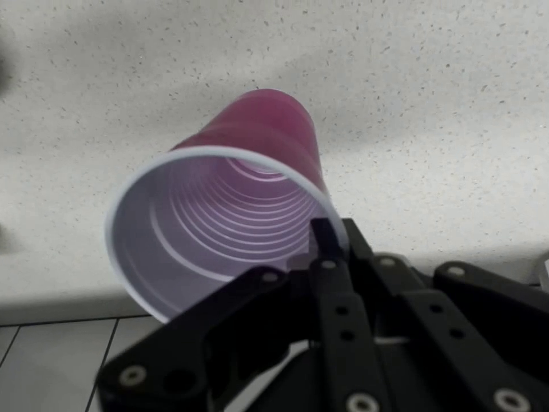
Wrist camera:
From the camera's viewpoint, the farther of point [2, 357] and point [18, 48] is point [2, 357].
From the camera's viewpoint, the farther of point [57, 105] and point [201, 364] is point [57, 105].
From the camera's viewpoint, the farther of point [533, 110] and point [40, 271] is point [40, 271].
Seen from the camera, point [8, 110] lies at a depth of 36.3 cm.
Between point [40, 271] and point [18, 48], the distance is 35.6 cm.
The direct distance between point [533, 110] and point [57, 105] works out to 38.9 cm.
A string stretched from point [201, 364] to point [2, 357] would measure 76.8 cm.
